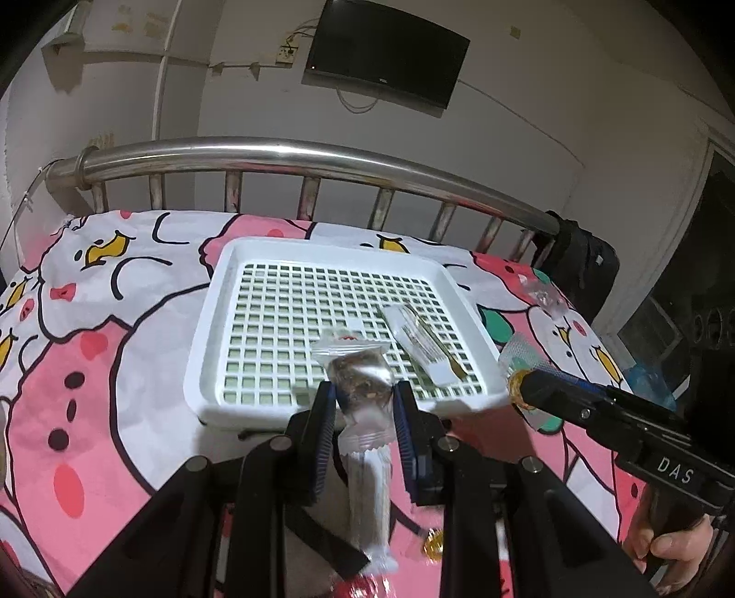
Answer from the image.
what depth is point x=205, y=106 at
A) 93.7 cm B) 171.5 cm C) 51.3 cm
=> A)
depth of point x=256, y=369
A) 11.6 cm B) 94.6 cm C) 23.4 cm D) 47.0 cm
=> C)
How far does the camera sit from point x=288, y=152?
A) 19.7 cm B) 73.2 cm C) 38.0 cm D) 10.2 cm
=> C)
Camera distance of point x=602, y=322?
A) 292.6 cm B) 162.7 cm
=> B)
